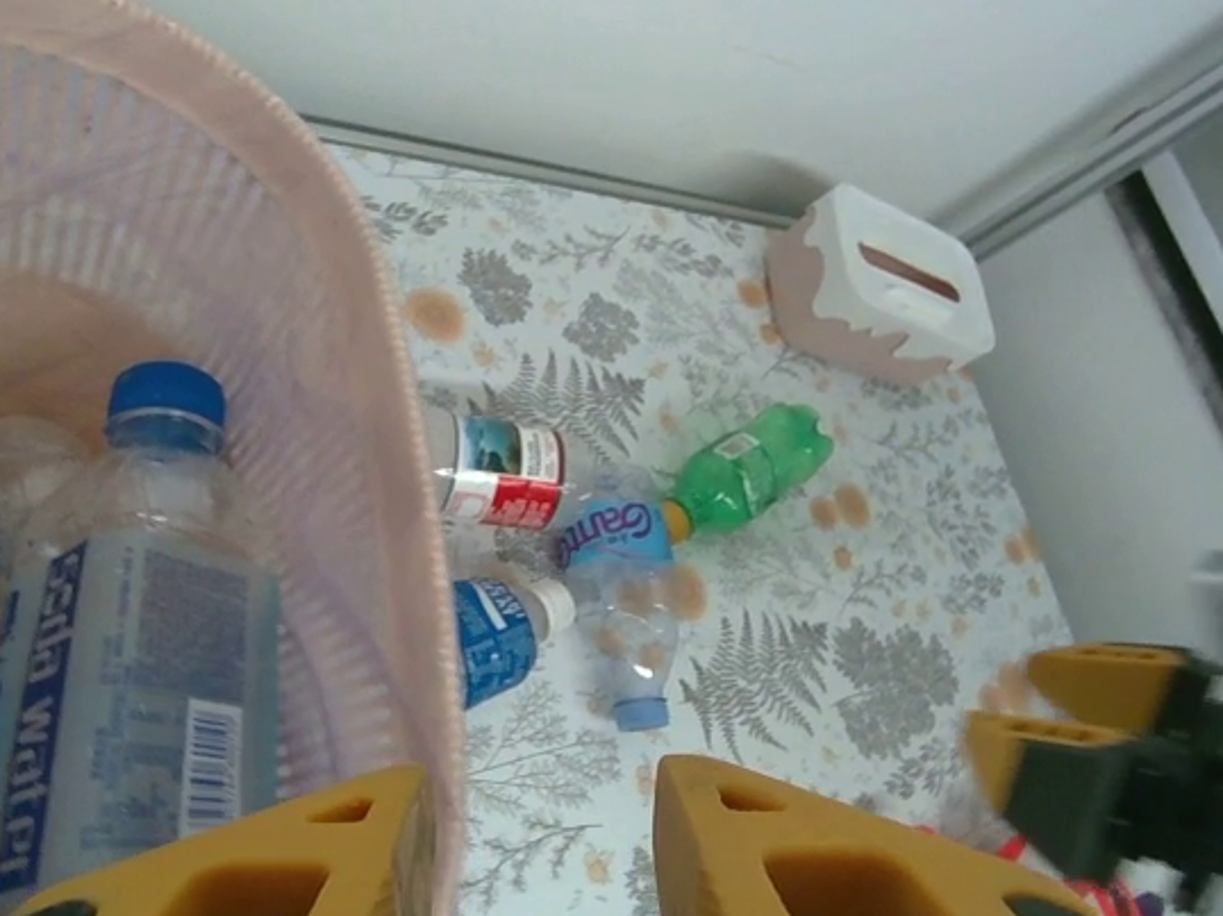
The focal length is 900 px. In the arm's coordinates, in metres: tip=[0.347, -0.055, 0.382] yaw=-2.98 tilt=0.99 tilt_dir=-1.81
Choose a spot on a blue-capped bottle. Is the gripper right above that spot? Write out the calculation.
Blue-capped bottle: at (139, 630)
Going straight down, the gripper lands at: (116, 867)
Offset right in the image ≈ -0.030 m, ignoring height (the point only appears right of the landing spot because of the viewpoint)
Offset up in the image ≈ 0.044 m
Image right, in the arm's axes = (cos(yaw), sin(yaw)) = (cos(-2.98), sin(-2.98)) = (-0.987, -0.161)
Image up, in the arm's axes = (-sin(yaw), cos(yaw)) = (0.161, -0.987)
Move = offset right × image right + offset up × image up = -0.030 × (-0.987, -0.161) + 0.044 × (0.161, -0.987) = (0.037, -0.039) m
New position = tip + move = (0.347, -0.055) + (0.037, -0.039) = (0.384, -0.094) m
Length of the move = √(0.037² + (-0.039)²) = 0.054 m
Lined up (within 0.02 m)? 0.054 ≥ 0.02, so no
